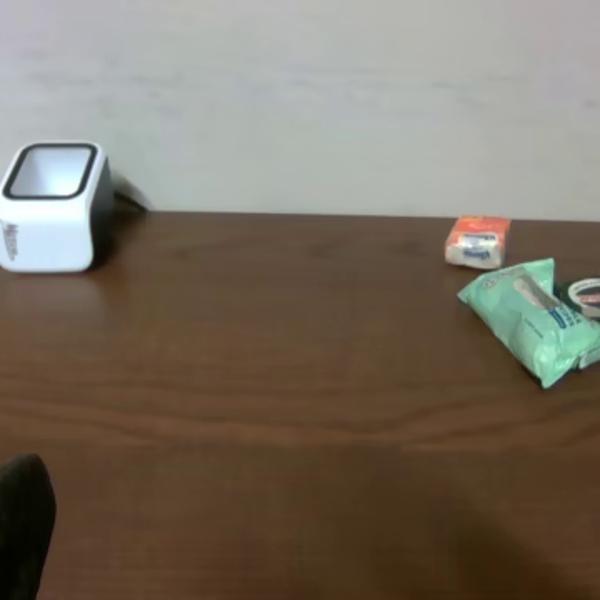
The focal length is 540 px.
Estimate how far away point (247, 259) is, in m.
0.520
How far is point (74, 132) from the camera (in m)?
0.572
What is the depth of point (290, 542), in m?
0.266
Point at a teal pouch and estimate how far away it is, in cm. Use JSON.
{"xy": [552, 339], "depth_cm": 36.5}
